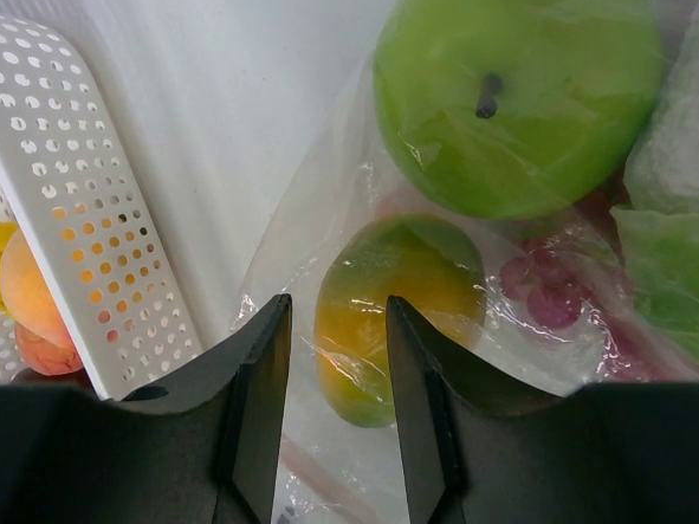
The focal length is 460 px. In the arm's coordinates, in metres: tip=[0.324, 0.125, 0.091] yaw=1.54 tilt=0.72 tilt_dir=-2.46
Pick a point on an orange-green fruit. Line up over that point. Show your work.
Orange-green fruit: pixel (418, 258)
Going straight down, the gripper lands at: (366, 282)
Error right in the picture ≈ 0.016 m
Error up in the picture ≈ 0.009 m
Picture right, in the arm's axes = (cos(yaw), sin(yaw)) = (cos(1.54), sin(1.54)) = (0.031, 1.000)
Picture up, in the arm's axes = (-sin(yaw), cos(yaw)) = (-1.000, 0.031)
Move = error right · picture right + error up · picture up = 0.016 · (0.031, 1.000) + 0.009 · (-1.000, 0.031) = (-0.009, 0.016) m
Goal = tip + move = (0.324, 0.125) + (-0.009, 0.016) = (0.315, 0.141) m
Distance to move = √((-0.009)² + 0.016²) = 0.018 m
Already lined up (within 0.02 m)? 0.018 < 0.02, so yes
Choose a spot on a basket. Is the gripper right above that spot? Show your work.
Basket: pixel (43, 156)
Going straight down, the gripper lands at: (366, 282)
Error right in the picture ≈ -0.175 m
Error up in the picture ≈ 0.034 m
Picture right, in the arm's axes = (cos(yaw), sin(yaw)) = (cos(1.54), sin(1.54)) = (0.031, 1.000)
Picture up, in the arm's axes = (-sin(yaw), cos(yaw)) = (-1.000, 0.031)
Move = error right · picture right + error up · picture up = -0.175 · (0.031, 1.000) + 0.034 · (-1.000, 0.031) = (-0.039, -0.174) m
Goal = tip + move = (0.324, 0.125) + (-0.039, -0.174) = (0.285, -0.049) m
Distance to move = √((-0.039)² + (-0.174)²) = 0.178 m
Lined up (within 0.02 m)? 0.178 ≥ 0.02, so no
